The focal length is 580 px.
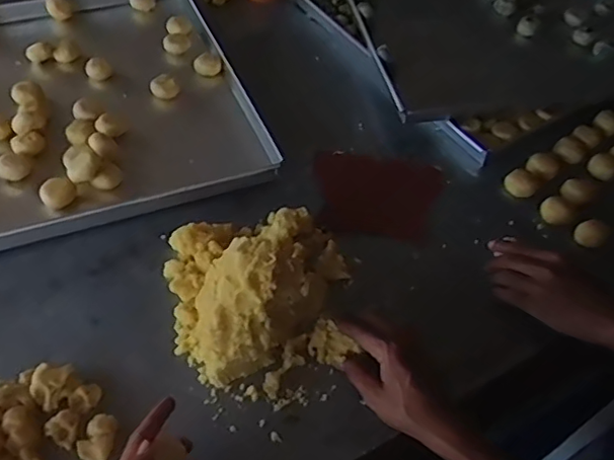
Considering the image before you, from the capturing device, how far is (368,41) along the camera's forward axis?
92.3 cm

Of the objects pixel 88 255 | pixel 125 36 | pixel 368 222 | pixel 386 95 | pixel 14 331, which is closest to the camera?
pixel 14 331

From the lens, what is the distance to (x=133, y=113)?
848 millimetres

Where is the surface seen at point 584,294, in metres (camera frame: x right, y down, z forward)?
(0.288, 0.067, 0.601)

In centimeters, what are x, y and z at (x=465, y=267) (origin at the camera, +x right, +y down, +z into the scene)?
(18.8, 4.5, 68.6)

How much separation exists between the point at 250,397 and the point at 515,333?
1.000 feet

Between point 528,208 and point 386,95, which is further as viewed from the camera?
point 386,95

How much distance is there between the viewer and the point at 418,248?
0.713 metres

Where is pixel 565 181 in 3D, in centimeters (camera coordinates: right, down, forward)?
(34.7, -6.5, 77.6)

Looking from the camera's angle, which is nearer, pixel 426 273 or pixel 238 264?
pixel 238 264

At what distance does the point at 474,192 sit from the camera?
78.2 centimetres

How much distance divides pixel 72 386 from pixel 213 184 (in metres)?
0.295

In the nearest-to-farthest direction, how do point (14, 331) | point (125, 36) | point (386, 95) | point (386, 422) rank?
point (386, 422)
point (14, 331)
point (386, 95)
point (125, 36)

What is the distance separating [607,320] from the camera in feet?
1.866

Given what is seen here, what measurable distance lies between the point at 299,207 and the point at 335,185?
0.249 ft

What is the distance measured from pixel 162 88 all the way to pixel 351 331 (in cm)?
47.6

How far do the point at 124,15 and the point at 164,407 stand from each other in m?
0.743

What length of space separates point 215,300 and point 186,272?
0.101m

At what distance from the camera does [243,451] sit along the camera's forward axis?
542mm

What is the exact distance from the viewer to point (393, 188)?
756 mm

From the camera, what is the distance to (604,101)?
33.82 inches

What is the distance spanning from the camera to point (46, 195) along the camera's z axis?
27.46 inches
